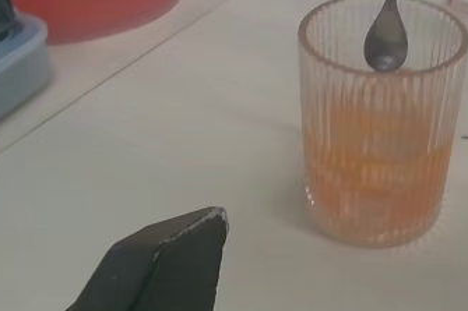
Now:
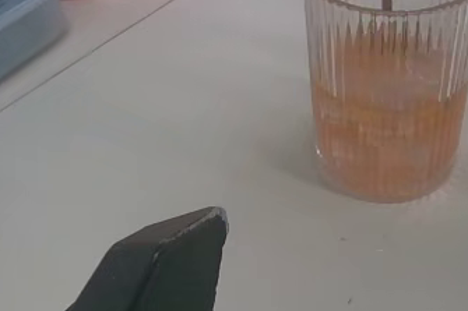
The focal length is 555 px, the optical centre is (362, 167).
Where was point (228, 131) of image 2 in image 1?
[220, 179]
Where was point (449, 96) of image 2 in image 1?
[436, 148]
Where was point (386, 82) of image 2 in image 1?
[378, 137]
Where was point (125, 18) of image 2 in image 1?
[111, 64]
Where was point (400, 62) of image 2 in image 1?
[391, 118]
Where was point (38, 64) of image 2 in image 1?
[25, 112]
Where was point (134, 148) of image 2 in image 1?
[127, 197]
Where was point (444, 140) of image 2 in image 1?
[431, 187]
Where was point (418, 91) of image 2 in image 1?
[407, 144]
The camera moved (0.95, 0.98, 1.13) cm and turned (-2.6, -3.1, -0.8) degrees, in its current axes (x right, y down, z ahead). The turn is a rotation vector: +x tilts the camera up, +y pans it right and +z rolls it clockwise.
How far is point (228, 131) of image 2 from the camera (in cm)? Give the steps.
Same point in image 1: (220, 179)
Lens distortion: small
Corrected for the turn = (220, 179) rotated by (2.6, 3.1, 0.8) degrees = (252, 152)
Shift in x = 252 - 228 = 24 px
Pixels from centre = 252 - 362 = -110 px
Depth = (focal length · move right - pixels from centre · move ahead) / shift = (555 · 0.95 - (-110) · 1.13) / 24 = (527.25 - (-124.3)) / 24 = 651.55 / 24 = 27.1 cm
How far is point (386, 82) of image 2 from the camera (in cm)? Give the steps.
Same point in image 1: (378, 137)
Lens distortion: small
Corrected for the turn = (378, 137) rotated by (2.6, 3.1, 0.8) degrees = (409, 112)
Shift in y = 112 - 82 = 30 px
Pixels from centre = 112 - 167 = -55 px
Depth = (focal length · move down - pixels from centre · move ahead) / shift = (555 · 0.98 - (-55) · 1.13) / 30 = (543.9 - (-62.15)) / 30 = 606.05 / 30 = 20.2 cm
